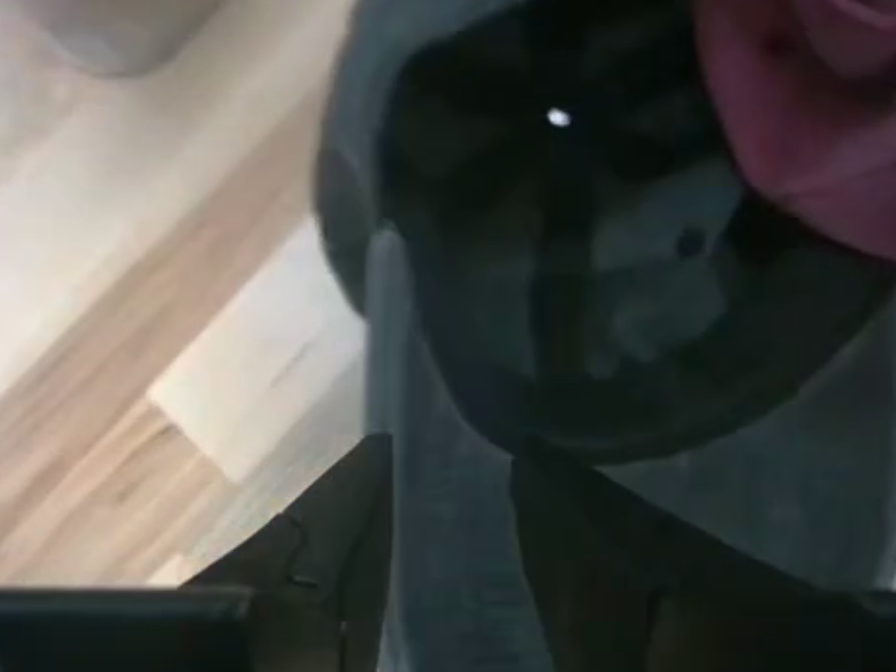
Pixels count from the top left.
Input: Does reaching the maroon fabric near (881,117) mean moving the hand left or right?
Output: Right
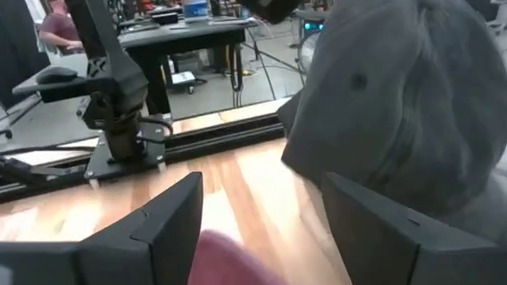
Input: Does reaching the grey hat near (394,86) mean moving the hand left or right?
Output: Right
